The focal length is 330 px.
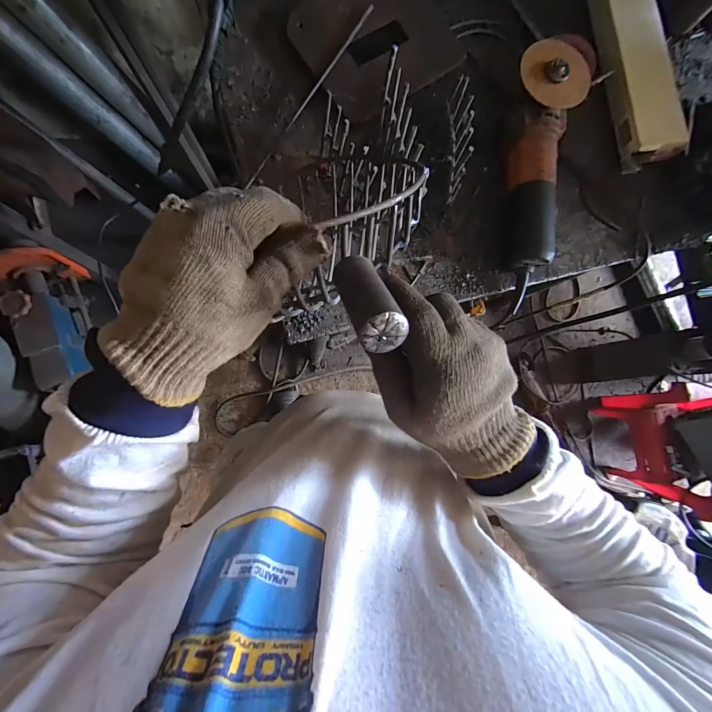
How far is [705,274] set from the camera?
44.16 inches

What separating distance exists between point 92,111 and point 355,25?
2.705 feet

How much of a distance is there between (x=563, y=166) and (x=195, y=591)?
66.7 cm

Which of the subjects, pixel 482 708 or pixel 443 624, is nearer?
pixel 482 708

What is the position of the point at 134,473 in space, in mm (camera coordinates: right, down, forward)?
(-145, 77, 214)

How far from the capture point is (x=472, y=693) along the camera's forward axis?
14.6cm

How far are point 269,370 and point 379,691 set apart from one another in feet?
3.833

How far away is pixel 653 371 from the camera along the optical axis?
1.206 metres

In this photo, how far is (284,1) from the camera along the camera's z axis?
0.462m

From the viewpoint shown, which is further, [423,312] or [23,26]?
[23,26]

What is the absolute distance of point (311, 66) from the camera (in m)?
0.449

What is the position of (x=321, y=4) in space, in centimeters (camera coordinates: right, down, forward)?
(-4.9, -50.0, 46.7)

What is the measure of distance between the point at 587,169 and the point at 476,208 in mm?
190

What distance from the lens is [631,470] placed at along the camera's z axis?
4.303 feet

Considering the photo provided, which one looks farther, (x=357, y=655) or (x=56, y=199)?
(x=56, y=199)

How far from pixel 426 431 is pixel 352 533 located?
0.082 metres

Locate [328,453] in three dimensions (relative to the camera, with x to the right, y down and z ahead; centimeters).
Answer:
(-2.3, 7.9, 26.6)

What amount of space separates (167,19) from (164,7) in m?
0.025

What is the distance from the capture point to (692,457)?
3.811 ft

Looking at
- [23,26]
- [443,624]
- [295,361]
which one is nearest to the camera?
[443,624]

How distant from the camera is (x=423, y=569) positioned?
206 millimetres

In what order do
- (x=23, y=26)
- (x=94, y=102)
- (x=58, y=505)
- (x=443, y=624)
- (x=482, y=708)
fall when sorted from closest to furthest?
(x=482, y=708), (x=443, y=624), (x=58, y=505), (x=23, y=26), (x=94, y=102)

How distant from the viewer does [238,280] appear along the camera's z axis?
0.189 metres
